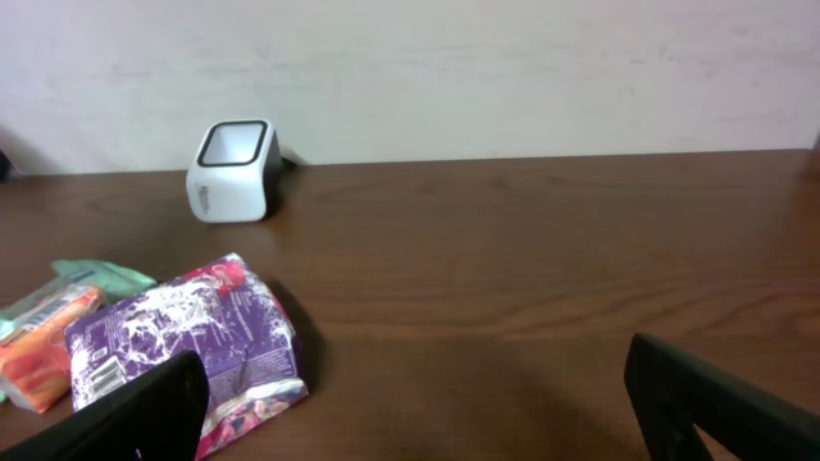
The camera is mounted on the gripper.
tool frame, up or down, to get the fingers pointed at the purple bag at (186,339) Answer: down
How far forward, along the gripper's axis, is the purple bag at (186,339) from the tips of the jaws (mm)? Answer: 118
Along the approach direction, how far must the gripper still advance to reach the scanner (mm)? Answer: 359
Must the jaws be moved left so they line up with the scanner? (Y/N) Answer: Y.
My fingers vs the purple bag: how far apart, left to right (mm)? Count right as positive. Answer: -128
